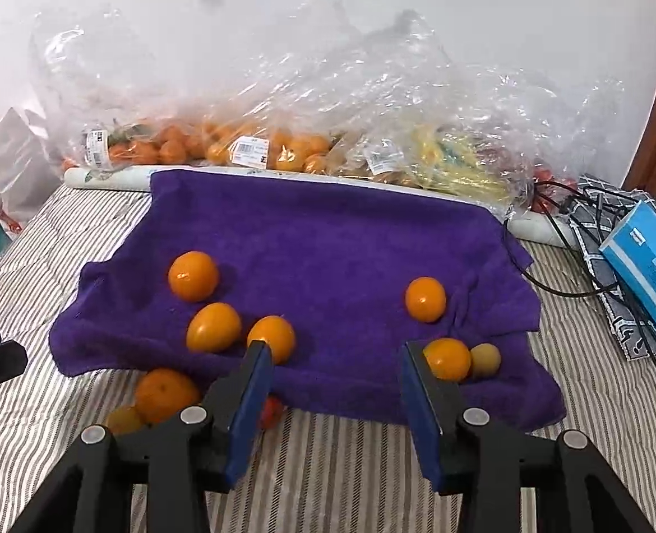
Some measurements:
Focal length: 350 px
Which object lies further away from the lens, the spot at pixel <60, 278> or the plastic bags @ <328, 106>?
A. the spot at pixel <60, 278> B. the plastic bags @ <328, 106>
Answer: B.
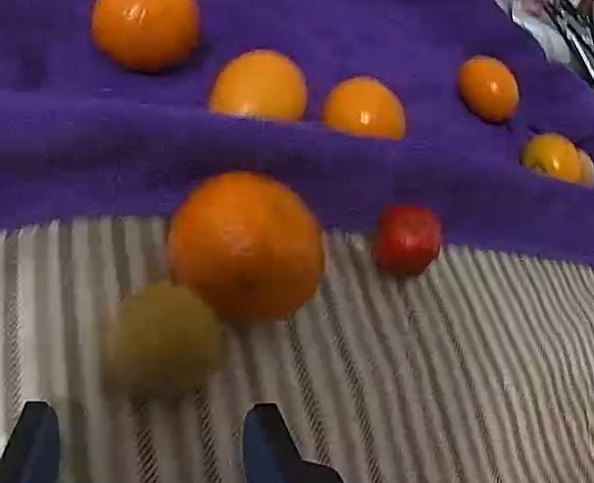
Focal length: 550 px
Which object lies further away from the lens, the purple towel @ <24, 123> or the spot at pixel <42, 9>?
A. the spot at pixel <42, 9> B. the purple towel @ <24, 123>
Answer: A.
